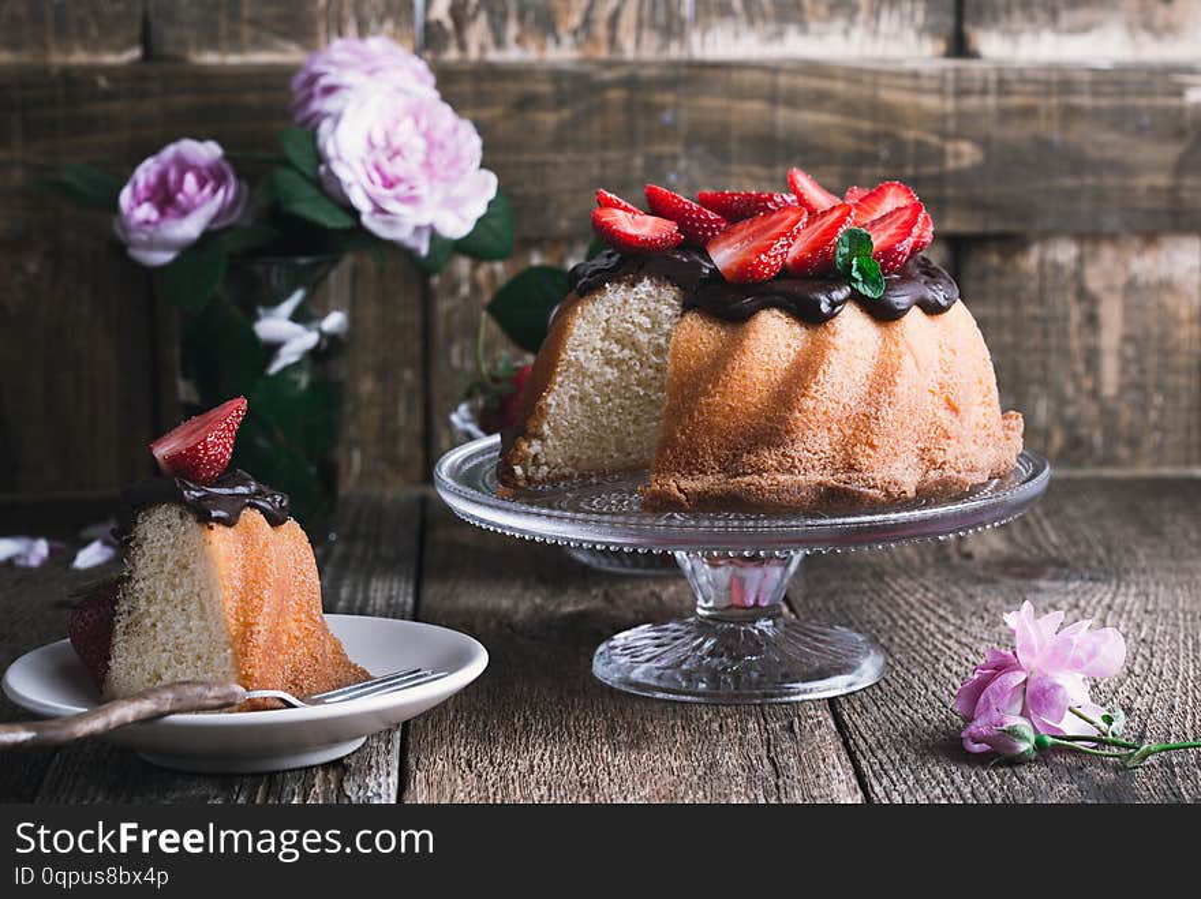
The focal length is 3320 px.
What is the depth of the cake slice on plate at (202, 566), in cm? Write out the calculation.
Endpoints: (192, 417), (315, 695)
True size ≈ 10.9 cm
Size in pixels = √((315 − 192)² + (695 − 417)²) = 304 px
Depth = focal length × true size / size in pixels = 3320 × 10.9 / 304 = 119.0 cm
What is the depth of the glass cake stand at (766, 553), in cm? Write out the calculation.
Endpoints: (433, 472), (1046, 491)
True size ≈ 23.8 cm
Size in pixels = √((1046 − 433)² + (491 − 472)²) = 613 px
Depth = focal length × true size / size in pixels = 3320 × 23.8 / 613 = 128.9 cm
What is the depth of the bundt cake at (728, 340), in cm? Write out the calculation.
Endpoints: (504, 435), (1024, 435)
True size ≈ 20.0 cm
Size in pixels = 1024 − 504 = 520 px
Depth = focal length × true size / size in pixels = 3320 × 20.0 / 520 = 127.7 cm
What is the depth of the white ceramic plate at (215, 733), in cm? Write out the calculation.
Endpoints: (9, 700), (489, 655)
True size ≈ 16.9 cm
Size in pixels = √((489 − 9)² + (700 − 655)²) = 482 px
Depth = focal length × true size / size in pixels = 3320 × 16.9 / 482 = 116.4 cm
